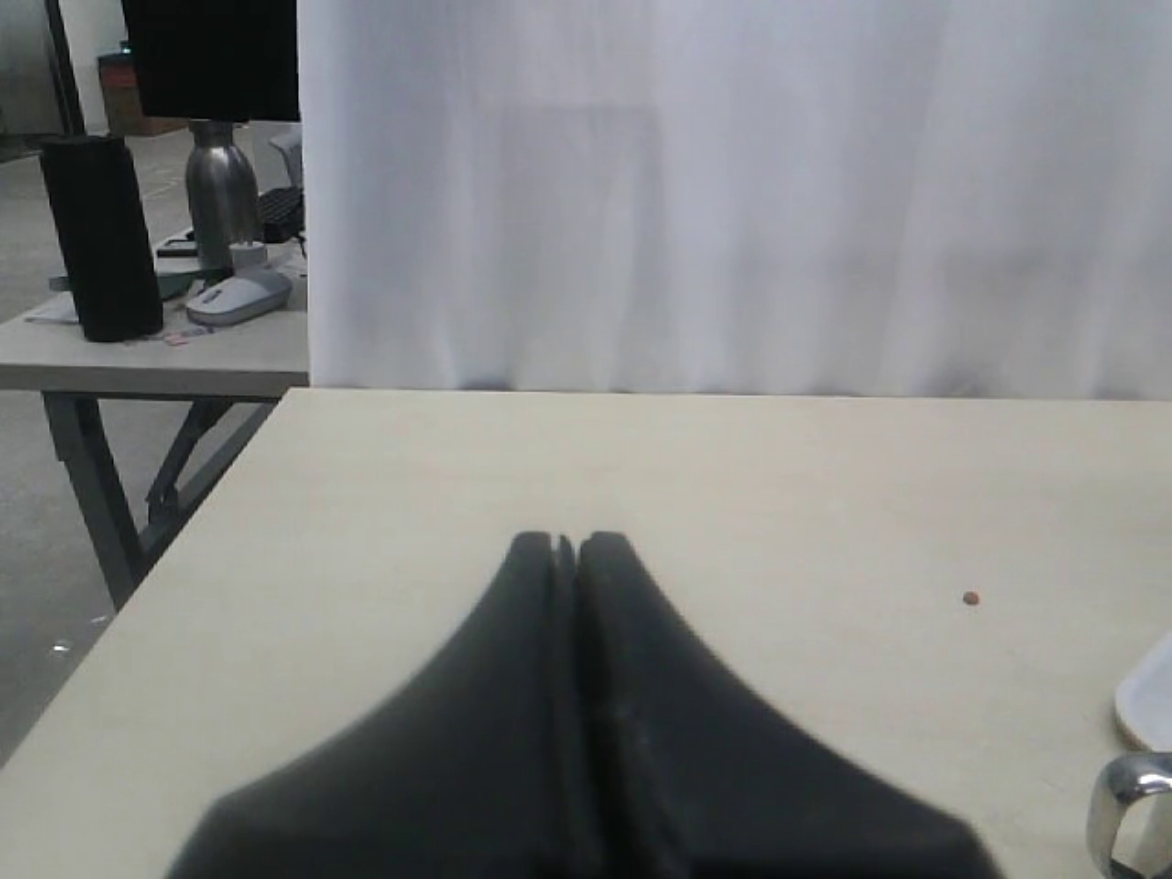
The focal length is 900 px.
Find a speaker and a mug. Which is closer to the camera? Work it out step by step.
Speaker: pixel (92, 182), depth: about 82.0 cm
Mug: pixel (1128, 779), depth: about 30.6 cm
Comparison: 30.6 < 82.0
Closer: mug
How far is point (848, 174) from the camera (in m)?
0.625
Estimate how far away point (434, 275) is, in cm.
66.7
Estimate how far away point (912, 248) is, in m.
0.649
